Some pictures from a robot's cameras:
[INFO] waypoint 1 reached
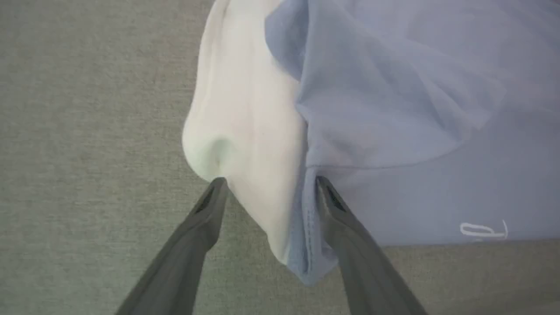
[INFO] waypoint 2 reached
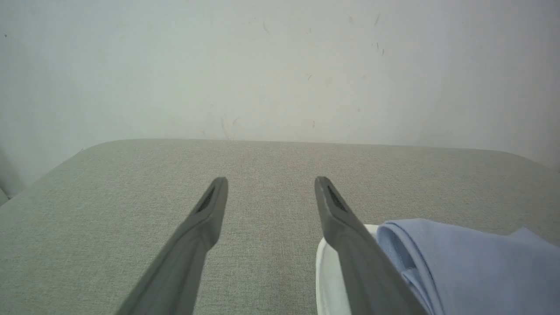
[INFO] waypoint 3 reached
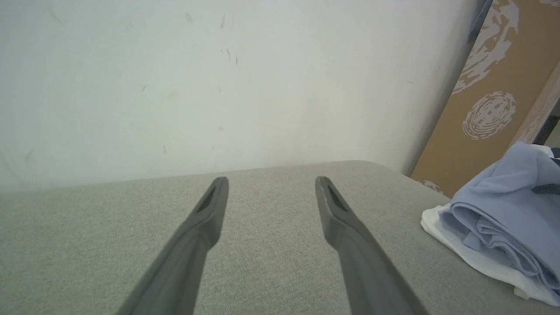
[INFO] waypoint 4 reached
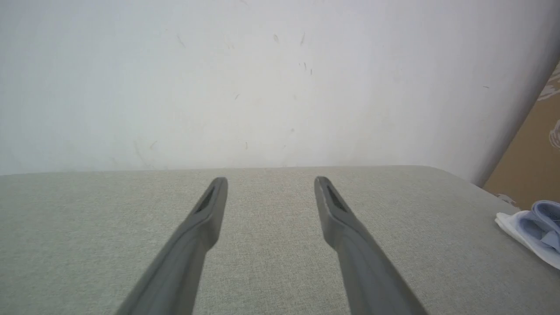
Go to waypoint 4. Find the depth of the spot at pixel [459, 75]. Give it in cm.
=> ~65.2 cm.
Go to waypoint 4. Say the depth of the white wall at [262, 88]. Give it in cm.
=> ~53.8 cm.
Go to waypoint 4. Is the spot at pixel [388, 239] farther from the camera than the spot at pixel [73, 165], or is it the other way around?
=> The spot at pixel [73, 165].
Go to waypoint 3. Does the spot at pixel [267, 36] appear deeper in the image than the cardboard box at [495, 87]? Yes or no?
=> No.
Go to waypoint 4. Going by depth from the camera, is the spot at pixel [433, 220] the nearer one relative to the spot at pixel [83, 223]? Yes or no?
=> No.
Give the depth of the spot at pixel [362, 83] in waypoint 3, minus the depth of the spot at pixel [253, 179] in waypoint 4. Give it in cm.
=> 26.8 cm.
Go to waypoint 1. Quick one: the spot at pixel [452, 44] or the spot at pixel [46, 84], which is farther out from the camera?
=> The spot at pixel [452, 44].
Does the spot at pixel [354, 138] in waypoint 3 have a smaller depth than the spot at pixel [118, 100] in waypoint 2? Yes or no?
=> No.
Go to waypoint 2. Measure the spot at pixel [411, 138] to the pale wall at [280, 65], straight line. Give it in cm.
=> ~47.0 cm.
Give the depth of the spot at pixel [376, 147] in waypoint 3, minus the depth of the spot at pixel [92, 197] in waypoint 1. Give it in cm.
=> 73.3 cm.
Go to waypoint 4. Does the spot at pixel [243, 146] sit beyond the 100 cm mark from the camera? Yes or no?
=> No.
